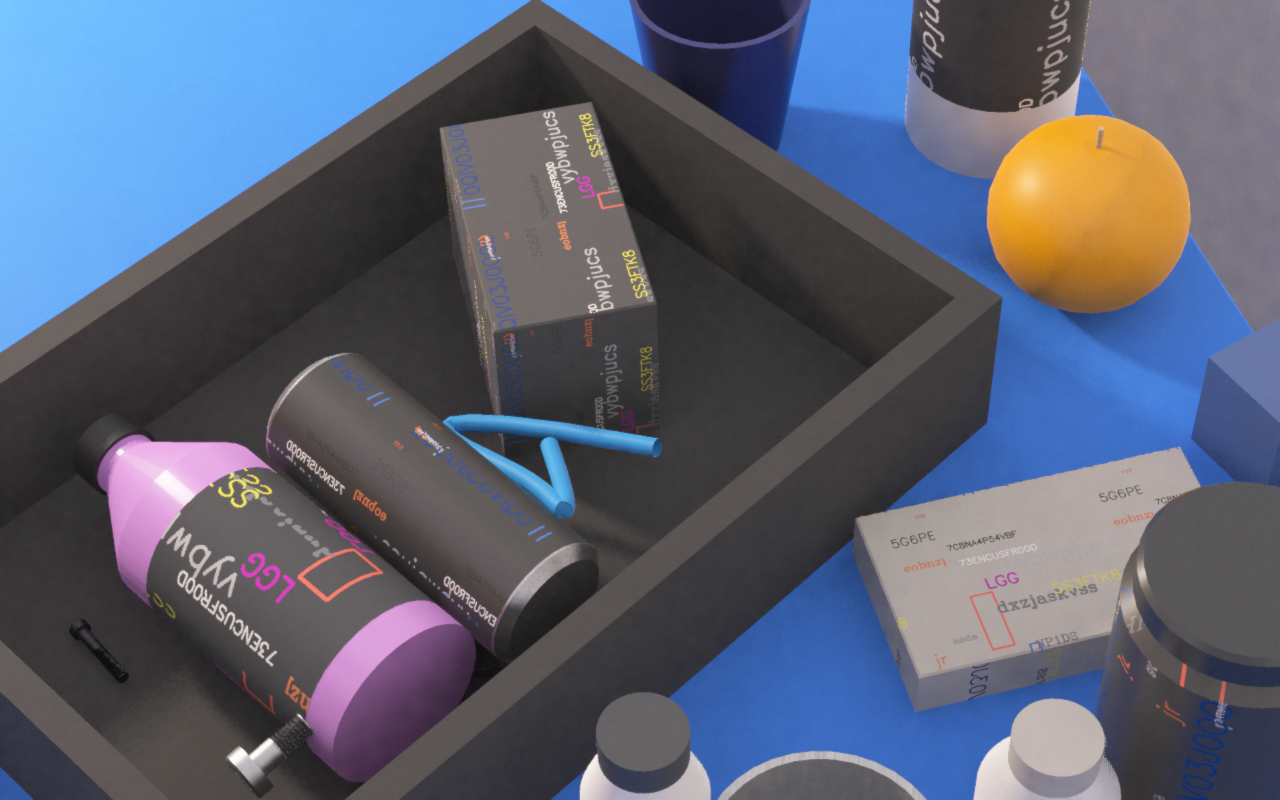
* **range to the bolt located at (268, 756):** 90 centimetres
* **the can located at (430, 504) observed depth:** 94 centimetres
* **point-to-point distance the can located at (430, 504)–the bolt located at (268, 756):** 11 centimetres
* **depth of the spot at pixel (68, 622):** 100 centimetres
